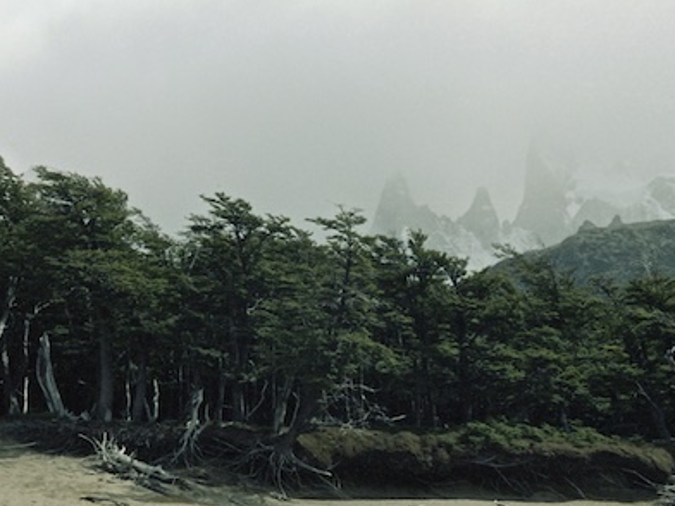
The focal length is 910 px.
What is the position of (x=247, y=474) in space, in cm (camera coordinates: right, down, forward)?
(-308, 761, 3127)

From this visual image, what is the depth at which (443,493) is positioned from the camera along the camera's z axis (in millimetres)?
32878

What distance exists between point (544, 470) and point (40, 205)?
2328 centimetres

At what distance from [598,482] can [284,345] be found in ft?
46.5

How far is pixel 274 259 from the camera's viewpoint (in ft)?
117

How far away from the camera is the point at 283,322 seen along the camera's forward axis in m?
32.0

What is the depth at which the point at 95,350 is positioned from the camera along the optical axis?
4003 cm

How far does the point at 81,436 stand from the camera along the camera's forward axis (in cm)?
3182

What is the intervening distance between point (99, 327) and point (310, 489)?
10.6 meters

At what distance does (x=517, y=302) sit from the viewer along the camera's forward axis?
41.6 metres

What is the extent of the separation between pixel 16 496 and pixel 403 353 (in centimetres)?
1987

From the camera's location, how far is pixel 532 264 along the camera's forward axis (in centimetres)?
4997

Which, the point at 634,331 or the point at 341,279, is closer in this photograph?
the point at 341,279

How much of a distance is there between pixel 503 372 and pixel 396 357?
20.6 feet

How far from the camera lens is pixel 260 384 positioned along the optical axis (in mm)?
51949

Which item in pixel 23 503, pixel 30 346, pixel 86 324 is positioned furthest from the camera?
pixel 30 346

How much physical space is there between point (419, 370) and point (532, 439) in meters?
6.30

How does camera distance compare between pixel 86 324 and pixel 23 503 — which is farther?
pixel 86 324

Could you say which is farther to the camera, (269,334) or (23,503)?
(269,334)

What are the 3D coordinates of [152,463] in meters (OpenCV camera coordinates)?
(-6.23, 7.14, 30.86)

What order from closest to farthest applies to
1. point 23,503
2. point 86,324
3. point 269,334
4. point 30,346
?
point 23,503
point 269,334
point 86,324
point 30,346

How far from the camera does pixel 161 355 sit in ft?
130

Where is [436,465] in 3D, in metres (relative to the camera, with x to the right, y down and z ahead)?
(3.63, 7.79, 33.18)
